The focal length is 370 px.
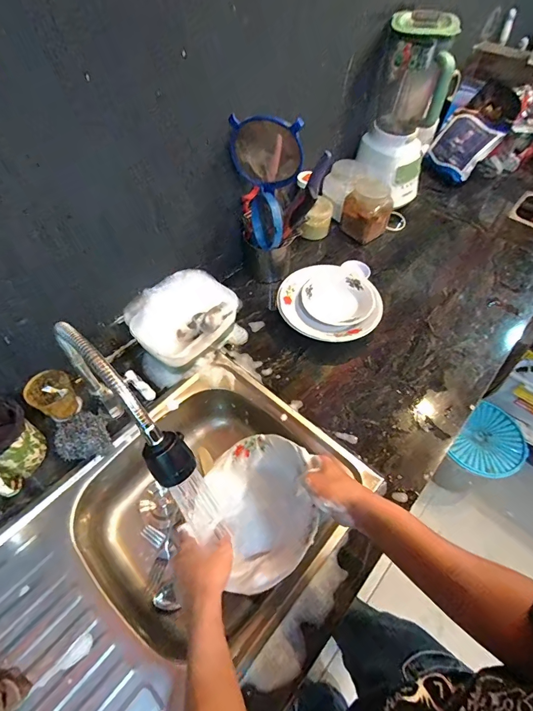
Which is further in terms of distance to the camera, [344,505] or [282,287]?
[282,287]

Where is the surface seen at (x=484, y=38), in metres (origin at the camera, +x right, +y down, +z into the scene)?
(0.701, -1.018, 1.199)

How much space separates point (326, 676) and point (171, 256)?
1.301 m

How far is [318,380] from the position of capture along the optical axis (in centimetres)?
73.4

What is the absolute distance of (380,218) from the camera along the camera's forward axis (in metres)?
0.949

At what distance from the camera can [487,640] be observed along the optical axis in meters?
0.375

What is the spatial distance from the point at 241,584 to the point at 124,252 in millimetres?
551

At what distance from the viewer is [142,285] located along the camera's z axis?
2.352ft

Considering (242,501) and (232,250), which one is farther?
(232,250)

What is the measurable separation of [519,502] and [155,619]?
173.0 cm

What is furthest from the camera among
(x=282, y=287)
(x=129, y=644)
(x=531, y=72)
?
(x=531, y=72)

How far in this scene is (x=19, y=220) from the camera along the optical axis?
50.5 centimetres

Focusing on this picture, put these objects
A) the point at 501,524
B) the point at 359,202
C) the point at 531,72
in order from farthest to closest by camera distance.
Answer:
the point at 501,524
the point at 531,72
the point at 359,202

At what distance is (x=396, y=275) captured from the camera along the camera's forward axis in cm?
89.3

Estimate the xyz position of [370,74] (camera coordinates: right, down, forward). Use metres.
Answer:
(0.239, -0.646, 0.857)

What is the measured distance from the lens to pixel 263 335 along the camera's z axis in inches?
31.97

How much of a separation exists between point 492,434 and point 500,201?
0.805 meters

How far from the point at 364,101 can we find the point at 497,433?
1.162 m

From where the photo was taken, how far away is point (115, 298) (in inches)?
27.29

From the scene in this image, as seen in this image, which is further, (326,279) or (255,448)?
(326,279)

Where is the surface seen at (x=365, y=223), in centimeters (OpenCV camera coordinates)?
(24.8, -33.2, 93.6)

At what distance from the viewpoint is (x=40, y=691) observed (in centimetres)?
47.0

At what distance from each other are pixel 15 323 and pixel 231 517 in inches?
17.44
